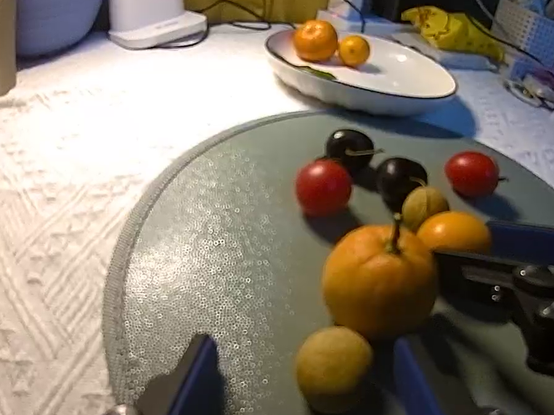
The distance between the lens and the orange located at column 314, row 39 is thirty-two centimetres.
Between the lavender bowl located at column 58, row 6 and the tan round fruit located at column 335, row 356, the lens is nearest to the tan round fruit.
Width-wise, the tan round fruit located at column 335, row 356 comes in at two centimetres.
